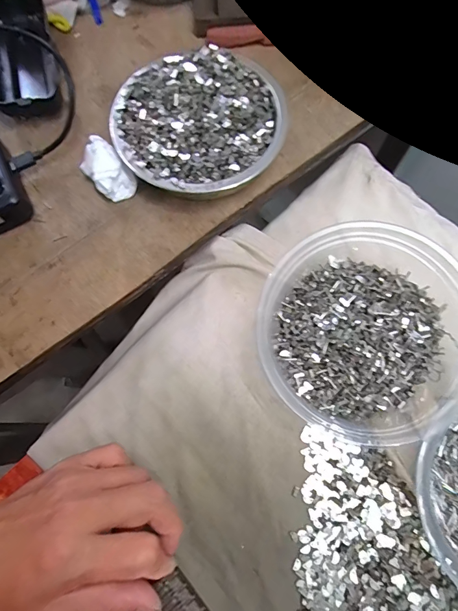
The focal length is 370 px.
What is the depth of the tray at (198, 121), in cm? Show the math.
Endpoints: (108, 124), (288, 124)
Physical size ~ 13.1 cm
Size in the image = 288 - 108 = 180 px
Distance = focal length * physical size / size in the image = 370 * 13.1 / 180 = 26.9 cm
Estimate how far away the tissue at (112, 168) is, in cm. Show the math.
Endpoints: (87, 141), (133, 197)
Physical size ~ 5.1 cm
Size in the image = sqrt((133 - 87)**2 + (197 - 141)**2) = 72 px
Distance = focal length * physical size / size in the image = 370 * 5.1 / 72 = 26.2 cm
